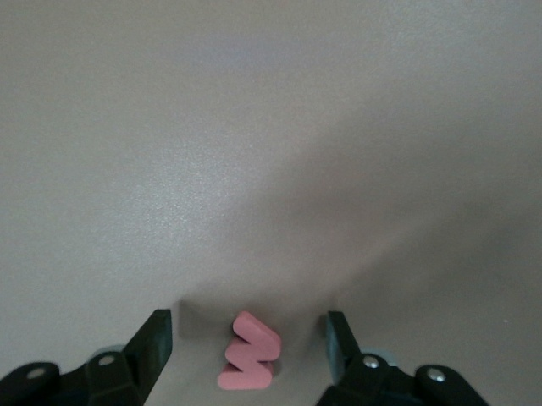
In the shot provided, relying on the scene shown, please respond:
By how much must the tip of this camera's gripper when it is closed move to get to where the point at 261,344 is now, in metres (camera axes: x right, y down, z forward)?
(0.005, 0.005, -0.012)

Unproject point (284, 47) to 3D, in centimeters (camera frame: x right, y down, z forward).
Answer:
(0.5, -7.3, 15.2)

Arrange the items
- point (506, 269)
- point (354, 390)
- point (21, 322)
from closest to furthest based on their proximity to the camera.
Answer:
point (354, 390)
point (506, 269)
point (21, 322)

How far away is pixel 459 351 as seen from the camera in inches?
5.91

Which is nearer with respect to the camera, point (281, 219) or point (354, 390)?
point (354, 390)

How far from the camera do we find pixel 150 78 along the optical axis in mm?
158

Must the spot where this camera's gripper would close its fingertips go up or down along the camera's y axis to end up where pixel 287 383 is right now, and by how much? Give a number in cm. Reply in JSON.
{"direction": "down", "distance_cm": 2.7}

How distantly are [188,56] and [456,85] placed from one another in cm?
12.4

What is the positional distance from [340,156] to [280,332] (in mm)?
89

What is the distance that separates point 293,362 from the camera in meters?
0.157

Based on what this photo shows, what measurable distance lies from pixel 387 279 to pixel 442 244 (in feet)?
0.097

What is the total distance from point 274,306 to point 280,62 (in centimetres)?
11.6

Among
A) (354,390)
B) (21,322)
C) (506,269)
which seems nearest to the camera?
(354,390)

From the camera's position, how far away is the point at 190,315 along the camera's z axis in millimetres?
161

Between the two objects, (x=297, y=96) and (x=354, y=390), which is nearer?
(x=354, y=390)

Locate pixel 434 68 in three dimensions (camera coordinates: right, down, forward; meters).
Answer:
(0.072, -0.061, 0.146)

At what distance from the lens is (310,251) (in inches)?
6.08

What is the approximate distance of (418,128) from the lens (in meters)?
0.148

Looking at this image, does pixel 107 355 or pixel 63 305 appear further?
pixel 63 305

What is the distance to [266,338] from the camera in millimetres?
151

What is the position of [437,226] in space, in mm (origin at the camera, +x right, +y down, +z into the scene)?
(75, 10, 149)

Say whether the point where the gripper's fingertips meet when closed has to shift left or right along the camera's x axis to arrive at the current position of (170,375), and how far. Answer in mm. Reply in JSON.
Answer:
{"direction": "left", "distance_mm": 41}

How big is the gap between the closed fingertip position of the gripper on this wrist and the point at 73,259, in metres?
0.096

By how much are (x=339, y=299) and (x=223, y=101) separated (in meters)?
0.109

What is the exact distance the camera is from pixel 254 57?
0.153m

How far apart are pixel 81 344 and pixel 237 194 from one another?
4.43 inches

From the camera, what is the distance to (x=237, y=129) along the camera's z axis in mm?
155
